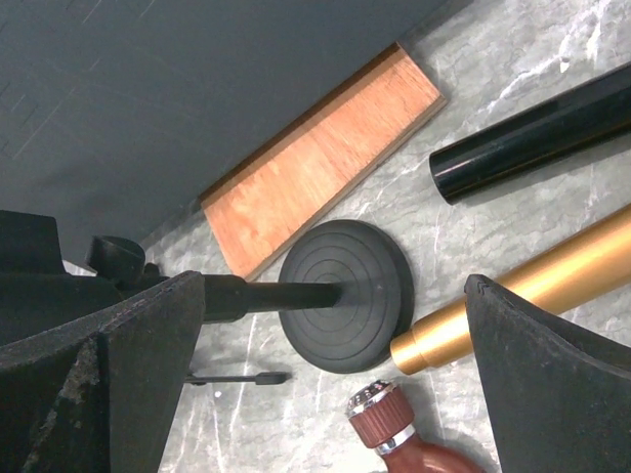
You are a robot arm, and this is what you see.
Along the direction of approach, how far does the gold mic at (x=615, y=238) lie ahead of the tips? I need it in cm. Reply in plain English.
The fingertips would draw level with the gold mic at (x=615, y=238) after a forward move of 5.2 cm.
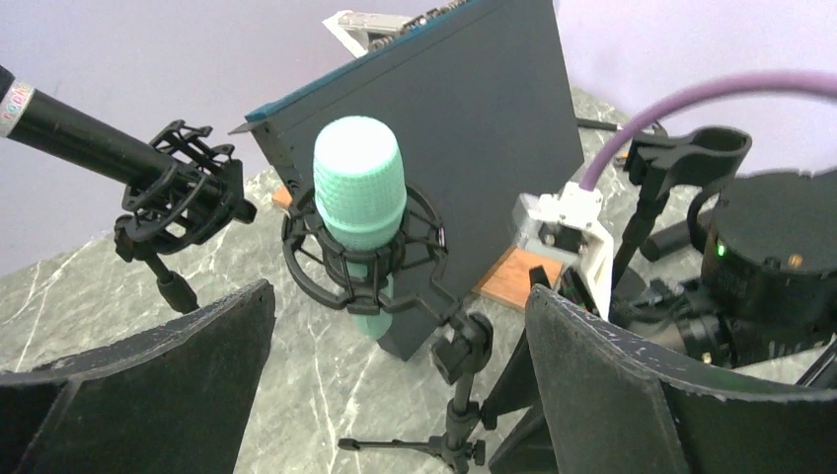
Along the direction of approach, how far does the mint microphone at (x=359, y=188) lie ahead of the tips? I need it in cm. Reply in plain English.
The fingertips would draw level with the mint microphone at (x=359, y=188) after a forward move of 5.5 cm.
